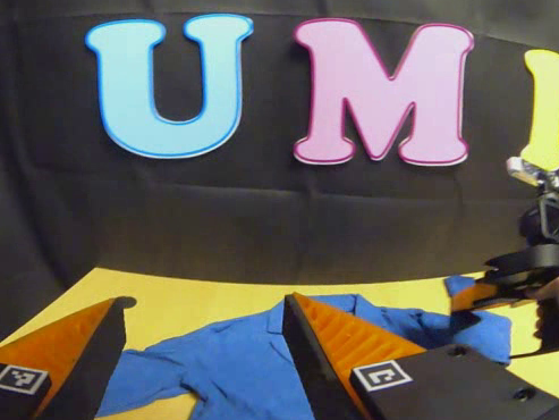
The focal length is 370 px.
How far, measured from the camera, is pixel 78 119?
0.65 m

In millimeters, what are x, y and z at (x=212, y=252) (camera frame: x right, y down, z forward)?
(-144, 109, 791)

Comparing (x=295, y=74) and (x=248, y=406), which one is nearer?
(x=248, y=406)

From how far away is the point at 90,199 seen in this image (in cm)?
73.4

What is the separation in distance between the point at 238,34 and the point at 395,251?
0.61 metres

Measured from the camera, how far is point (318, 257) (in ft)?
2.62

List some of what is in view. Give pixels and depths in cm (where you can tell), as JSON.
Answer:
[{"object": "blue garment", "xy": [245, 419]}, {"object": "black cloth wall", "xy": [154, 203], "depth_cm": 73.6}, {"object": "yellow table", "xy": [166, 292], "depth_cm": 73.8}]

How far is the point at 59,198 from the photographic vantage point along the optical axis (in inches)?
28.91

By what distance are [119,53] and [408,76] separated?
565mm

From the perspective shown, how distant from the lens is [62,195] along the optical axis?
2.399 ft

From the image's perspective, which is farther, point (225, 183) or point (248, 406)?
point (225, 183)

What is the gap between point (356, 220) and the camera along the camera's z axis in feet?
2.48

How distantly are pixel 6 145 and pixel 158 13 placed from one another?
0.51 meters

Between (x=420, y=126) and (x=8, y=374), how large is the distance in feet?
2.38

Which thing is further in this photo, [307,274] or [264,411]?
[307,274]

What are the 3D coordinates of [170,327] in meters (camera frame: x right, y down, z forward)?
(-0.181, 0.248, 0.606)

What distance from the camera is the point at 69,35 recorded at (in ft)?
1.85

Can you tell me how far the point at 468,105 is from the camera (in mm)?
646
